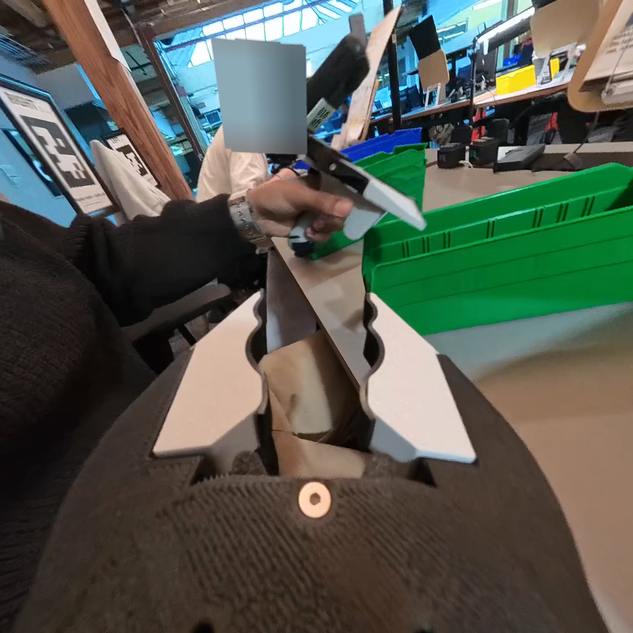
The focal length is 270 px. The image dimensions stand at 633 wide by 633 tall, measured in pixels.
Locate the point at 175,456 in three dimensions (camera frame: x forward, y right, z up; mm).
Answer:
(61, -32, -32)

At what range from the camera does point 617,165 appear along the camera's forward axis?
257 mm

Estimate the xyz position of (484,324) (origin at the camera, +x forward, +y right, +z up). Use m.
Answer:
(0.278, 0.176, -0.009)

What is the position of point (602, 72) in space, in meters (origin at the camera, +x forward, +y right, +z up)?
(0.351, 0.378, 0.323)

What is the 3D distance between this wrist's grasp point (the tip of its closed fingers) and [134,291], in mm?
309

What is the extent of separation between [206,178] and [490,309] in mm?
1166

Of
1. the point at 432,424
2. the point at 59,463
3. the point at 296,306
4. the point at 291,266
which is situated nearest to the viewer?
the point at 432,424

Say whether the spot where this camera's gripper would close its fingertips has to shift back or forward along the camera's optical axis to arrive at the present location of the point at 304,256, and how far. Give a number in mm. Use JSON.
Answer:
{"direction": "forward", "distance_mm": 415}

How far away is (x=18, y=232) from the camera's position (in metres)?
0.238

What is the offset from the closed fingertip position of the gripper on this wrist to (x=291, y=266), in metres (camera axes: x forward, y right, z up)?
(0.396, -0.051, 0.090)

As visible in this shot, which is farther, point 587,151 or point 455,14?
point 455,14

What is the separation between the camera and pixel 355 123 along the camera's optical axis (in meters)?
1.250

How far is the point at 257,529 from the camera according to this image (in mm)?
46

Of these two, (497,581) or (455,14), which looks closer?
(497,581)

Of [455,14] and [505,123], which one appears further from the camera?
[455,14]

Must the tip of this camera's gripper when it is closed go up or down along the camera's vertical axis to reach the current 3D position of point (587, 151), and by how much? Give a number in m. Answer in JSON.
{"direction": "up", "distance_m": 0.349}

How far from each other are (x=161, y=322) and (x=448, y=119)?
2854mm

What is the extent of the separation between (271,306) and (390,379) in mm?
904

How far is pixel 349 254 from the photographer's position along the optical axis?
1.678 ft

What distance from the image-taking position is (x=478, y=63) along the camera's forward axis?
5.850 feet

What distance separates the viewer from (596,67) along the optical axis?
35.8 centimetres

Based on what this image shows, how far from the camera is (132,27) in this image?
430.1cm

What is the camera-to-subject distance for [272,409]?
353 millimetres

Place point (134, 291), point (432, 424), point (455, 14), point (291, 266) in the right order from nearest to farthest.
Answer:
1. point (432, 424)
2. point (134, 291)
3. point (291, 266)
4. point (455, 14)

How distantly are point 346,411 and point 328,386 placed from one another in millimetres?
48

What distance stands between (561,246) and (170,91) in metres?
6.234

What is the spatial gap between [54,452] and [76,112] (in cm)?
675.5
